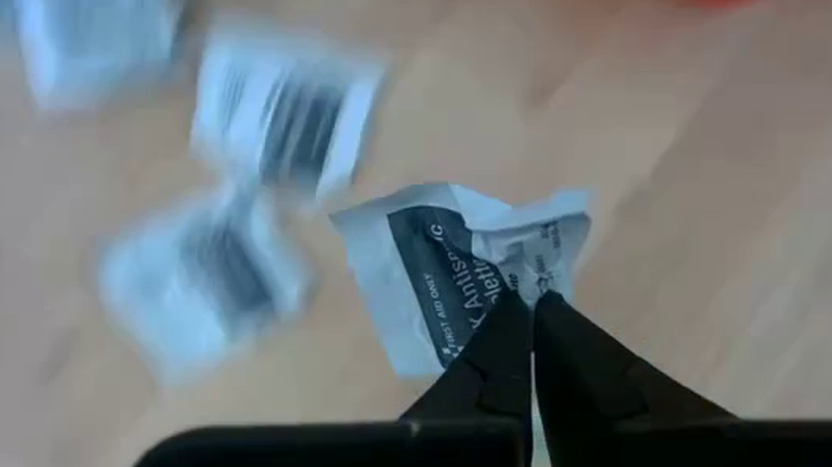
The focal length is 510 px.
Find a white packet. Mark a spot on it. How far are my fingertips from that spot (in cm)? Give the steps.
Where the fingertips would meet: at (525, 310), depth ≈ 11.0 cm
White packet: at (206, 273), depth ≈ 16.5 cm
Forward = object depth − fingertip depth = 16.5 − 11.0 = 5.5 cm
Right of the fingertips ≈ -9.8 cm
Down from the fingertips ≈ -0.2 cm
Distance = √(forward² + right² + down²) = √(5.5² + (-9.8)² + (-0.2)²) = 11.2 cm
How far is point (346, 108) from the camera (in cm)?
17.3
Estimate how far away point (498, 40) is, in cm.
18.1
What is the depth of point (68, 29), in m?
0.156
